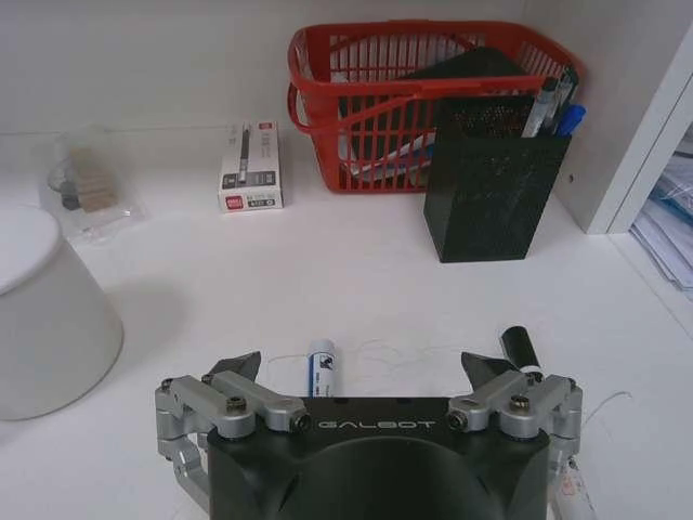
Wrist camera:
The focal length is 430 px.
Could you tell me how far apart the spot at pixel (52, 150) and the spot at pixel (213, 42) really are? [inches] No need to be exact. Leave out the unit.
9
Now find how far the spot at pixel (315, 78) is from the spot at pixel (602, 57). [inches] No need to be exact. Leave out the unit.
11
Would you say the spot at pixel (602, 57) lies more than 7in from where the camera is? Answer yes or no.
Yes.
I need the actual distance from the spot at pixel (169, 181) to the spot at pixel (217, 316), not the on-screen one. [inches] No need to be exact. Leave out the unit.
8
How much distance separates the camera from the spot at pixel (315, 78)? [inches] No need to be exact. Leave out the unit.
18
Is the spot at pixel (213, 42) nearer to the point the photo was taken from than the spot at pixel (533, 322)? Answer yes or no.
No.
